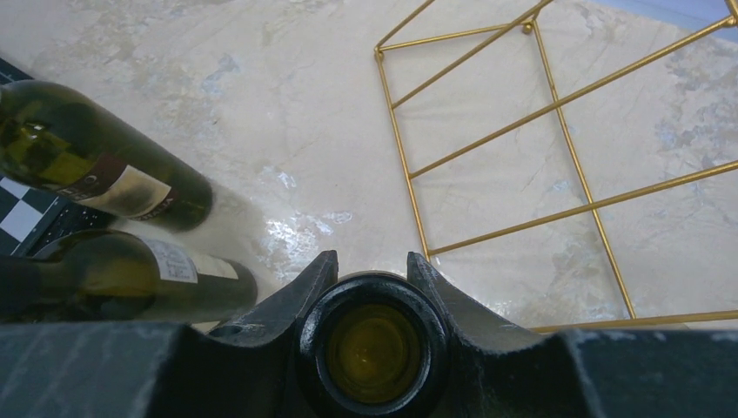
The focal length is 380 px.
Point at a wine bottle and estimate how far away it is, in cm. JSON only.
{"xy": [75, 152], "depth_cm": 24.9}
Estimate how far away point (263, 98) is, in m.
0.459
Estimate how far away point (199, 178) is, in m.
0.408
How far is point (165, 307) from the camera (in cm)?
24.5
